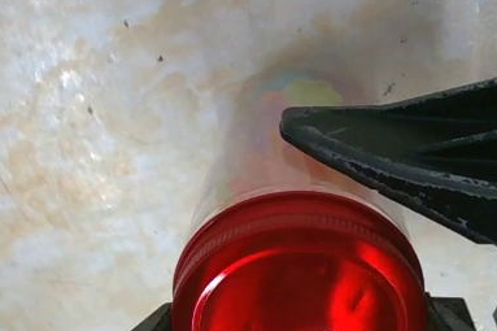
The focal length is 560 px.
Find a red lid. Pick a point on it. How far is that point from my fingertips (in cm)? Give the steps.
Where the fingertips would meet: at (302, 318), depth ≈ 14.9 cm
Red lid: at (299, 309), depth ≈ 13.1 cm
Forward = object depth - fingertip depth = 13.1 - 14.9 = -1.8 cm
Right of the fingertips ≈ -0.1 cm
Down from the fingertips ≈ -0.4 cm
Straight-line distance = √(forward² + right² + down²) = √((-1.8)² + (-0.1)² + (-0.4)²) = 1.8 cm
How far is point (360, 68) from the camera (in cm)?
22.1
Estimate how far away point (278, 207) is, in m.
0.127
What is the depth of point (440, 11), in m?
0.210
